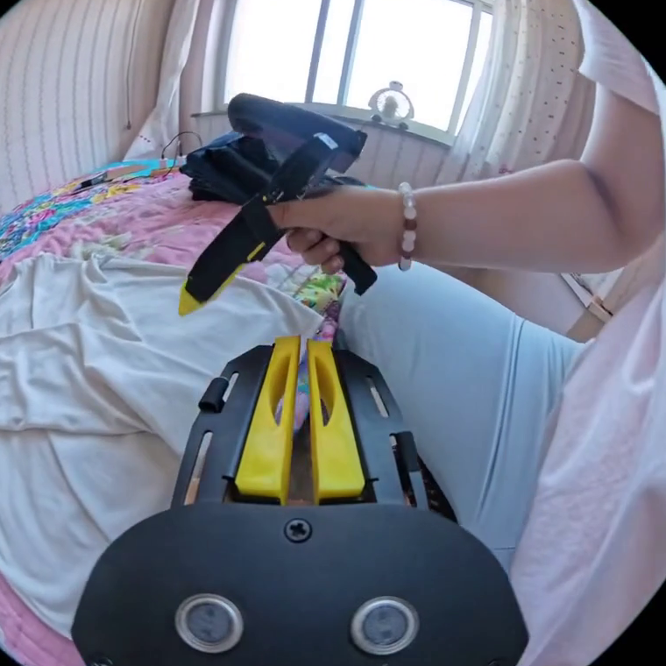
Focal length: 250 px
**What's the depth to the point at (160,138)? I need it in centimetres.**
Estimated at 159.3 centimetres.

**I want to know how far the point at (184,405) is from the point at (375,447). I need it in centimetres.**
My estimate is 30.0 centimetres.

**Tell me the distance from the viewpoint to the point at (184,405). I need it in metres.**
Its depth is about 0.280 metres.

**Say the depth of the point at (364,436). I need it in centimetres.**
I'd say 7.5 centimetres.

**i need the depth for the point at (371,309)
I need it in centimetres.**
The camera is 43.6 centimetres from the point at (371,309).

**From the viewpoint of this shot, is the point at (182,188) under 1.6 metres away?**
Yep

